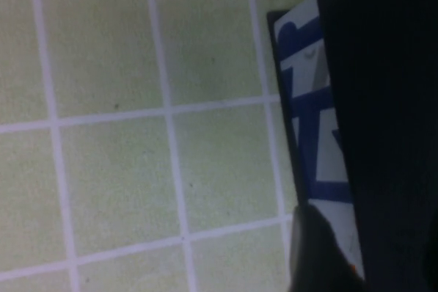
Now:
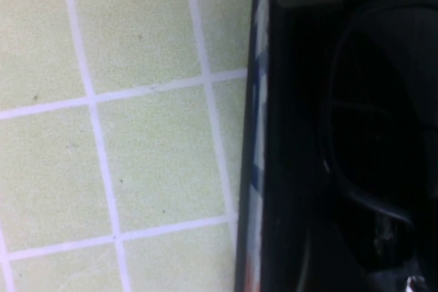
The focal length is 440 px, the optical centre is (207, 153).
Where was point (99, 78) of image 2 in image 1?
[176, 91]
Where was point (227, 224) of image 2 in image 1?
[279, 225]
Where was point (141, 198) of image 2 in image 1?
[208, 202]
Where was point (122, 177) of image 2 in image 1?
[192, 182]
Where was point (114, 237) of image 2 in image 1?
[183, 238]
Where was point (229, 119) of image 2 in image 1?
[283, 134]
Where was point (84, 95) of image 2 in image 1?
[161, 106]
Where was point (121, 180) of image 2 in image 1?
[191, 185]
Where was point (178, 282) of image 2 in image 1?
[238, 279]
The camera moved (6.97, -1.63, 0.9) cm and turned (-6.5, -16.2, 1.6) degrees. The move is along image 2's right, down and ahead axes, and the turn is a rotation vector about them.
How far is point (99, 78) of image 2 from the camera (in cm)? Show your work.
Same point in image 1: (176, 91)
Lens distortion: small
With the camera's turn undone = (176, 91) rotated by (6.5, 16.2, -1.6) degrees = (300, 36)
Parallax in x = 300 − 99 = 201 px
Pixels from centre = 300 − 207 = 93 px
Depth = (focal length × move right − pixels from centre × move ahead) / parallax = (440 × 6.97 − 93 × 0.9) / 201 = (3066.8 − 83.7) / 201 = 2983.1 / 201 = 14.8 cm
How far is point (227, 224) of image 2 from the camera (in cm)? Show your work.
Same point in image 1: (279, 225)
Lens distortion: small
With the camera's turn undone = (279, 225) rotated by (6.5, 16.2, -1.6) degrees = (417, 174)
Parallax in x = 417 − 227 = 190 px
Pixels from centre = 417 − 207 = 210 px
Depth = (focal length × move right − pixels from centre × move ahead) / parallax = (440 × 6.97 − 210 × 0.9) / 190 = (3066.8 − 189) / 190 = 2877.8 / 190 = 15.1 cm
